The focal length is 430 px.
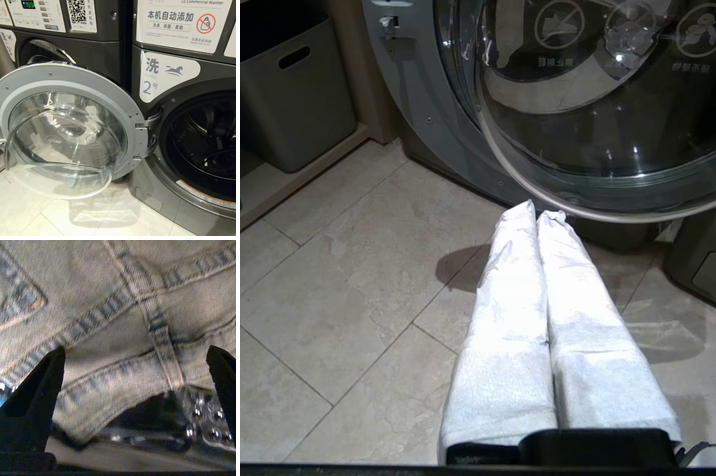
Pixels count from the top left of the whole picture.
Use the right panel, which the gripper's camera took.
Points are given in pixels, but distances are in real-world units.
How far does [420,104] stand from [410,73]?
0.123ft

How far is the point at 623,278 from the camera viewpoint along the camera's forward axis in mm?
926

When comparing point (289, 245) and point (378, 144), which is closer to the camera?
point (289, 245)

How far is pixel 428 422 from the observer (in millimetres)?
748

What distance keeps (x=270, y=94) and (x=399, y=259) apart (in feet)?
1.493

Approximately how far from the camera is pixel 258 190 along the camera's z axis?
108.3cm

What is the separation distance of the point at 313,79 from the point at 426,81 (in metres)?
0.661

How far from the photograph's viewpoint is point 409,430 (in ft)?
2.431

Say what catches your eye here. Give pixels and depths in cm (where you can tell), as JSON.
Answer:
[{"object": "low wooden shelf", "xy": [271, 192], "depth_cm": 108.0}, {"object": "tiled floor", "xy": [271, 331], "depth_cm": 87.8}, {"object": "washing machine door", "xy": [667, 133]}]

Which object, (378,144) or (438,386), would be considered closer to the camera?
(438,386)

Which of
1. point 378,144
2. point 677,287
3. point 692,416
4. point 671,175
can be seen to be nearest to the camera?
point 671,175

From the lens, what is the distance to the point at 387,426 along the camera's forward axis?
74.6cm

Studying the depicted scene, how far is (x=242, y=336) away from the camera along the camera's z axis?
0.874 m

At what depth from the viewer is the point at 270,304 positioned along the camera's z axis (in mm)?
920

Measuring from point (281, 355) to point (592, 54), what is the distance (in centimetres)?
76.3

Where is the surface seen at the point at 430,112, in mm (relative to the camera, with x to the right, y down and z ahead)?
(-58, -152, 525)

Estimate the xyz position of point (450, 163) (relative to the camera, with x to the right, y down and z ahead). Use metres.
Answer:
(-0.036, -0.100, 0.574)

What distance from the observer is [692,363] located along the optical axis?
0.794 metres
